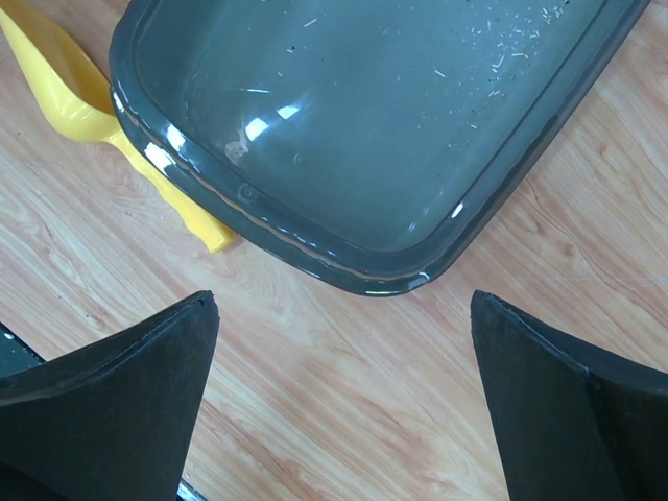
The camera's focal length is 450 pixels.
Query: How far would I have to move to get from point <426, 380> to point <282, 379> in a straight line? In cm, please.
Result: 12 centimetres
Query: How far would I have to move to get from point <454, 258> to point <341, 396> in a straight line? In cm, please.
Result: 17 centimetres
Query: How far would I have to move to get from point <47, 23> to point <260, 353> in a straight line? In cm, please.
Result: 29 centimetres
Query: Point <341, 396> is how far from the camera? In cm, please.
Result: 38 centimetres
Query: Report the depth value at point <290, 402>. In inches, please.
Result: 15 inches
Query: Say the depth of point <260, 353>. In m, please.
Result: 0.38 metres
